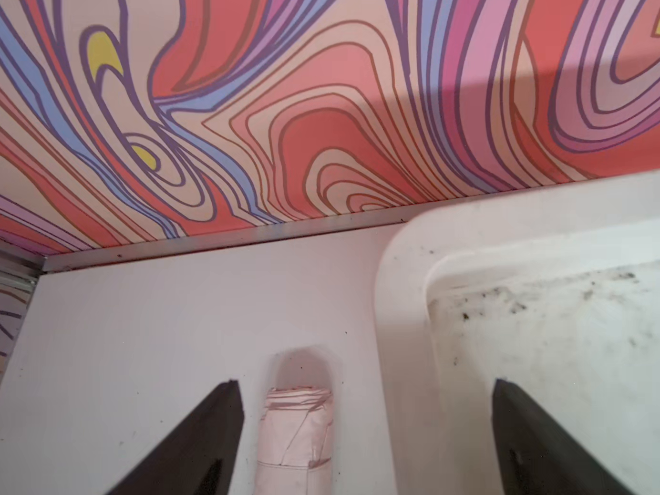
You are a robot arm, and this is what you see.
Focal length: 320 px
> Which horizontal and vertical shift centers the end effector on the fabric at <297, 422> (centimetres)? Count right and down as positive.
[-5.9, 18.5]
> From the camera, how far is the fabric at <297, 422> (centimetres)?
27.9
